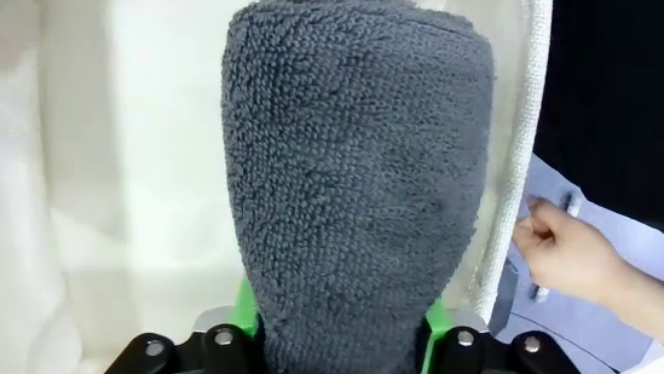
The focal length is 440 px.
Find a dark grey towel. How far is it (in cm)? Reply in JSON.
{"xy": [357, 177], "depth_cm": 8.7}
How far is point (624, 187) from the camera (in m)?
0.330
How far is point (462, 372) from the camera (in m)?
0.089
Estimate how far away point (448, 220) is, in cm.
9.8
